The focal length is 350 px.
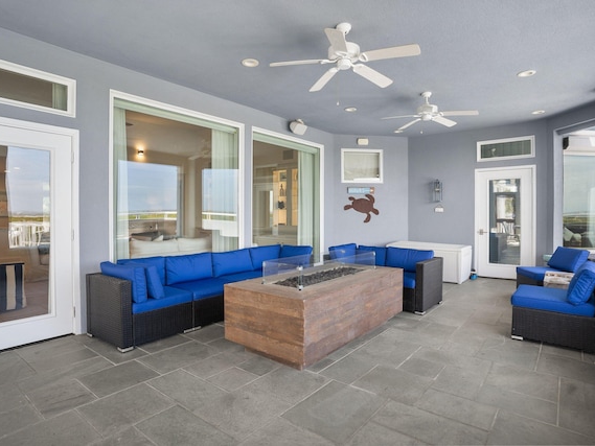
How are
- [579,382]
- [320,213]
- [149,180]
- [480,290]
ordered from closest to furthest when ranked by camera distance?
[579,382] → [149,180] → [480,290] → [320,213]

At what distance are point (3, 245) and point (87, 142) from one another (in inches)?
48.7

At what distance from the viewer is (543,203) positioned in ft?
20.3

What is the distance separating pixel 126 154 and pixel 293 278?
2.46 meters

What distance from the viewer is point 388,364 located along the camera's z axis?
9.64 ft

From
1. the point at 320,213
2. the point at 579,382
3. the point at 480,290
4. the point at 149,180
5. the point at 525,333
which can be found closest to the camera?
the point at 579,382

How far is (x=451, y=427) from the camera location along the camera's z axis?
207cm

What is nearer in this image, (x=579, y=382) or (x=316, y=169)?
(x=579, y=382)

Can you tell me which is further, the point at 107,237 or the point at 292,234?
the point at 292,234

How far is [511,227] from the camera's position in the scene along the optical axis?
6.58 metres

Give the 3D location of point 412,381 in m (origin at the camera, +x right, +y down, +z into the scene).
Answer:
(0.86, 1.18, 2.63)

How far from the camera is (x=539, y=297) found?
11.2 ft

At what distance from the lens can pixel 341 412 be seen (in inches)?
88.0

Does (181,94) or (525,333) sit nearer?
(525,333)

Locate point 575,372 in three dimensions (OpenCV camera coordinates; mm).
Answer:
(2204, 1184, 2774)

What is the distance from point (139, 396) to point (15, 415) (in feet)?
2.33

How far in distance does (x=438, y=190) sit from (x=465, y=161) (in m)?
0.76

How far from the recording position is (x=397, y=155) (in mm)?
7621

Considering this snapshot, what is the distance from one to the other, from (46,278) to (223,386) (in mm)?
2232

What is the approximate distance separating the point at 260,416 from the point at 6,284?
2.76 m

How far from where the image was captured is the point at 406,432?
6.62 feet

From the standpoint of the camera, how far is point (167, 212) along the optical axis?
4.55 m

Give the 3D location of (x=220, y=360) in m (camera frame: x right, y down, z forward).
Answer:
(-0.66, 1.17, 3.03)
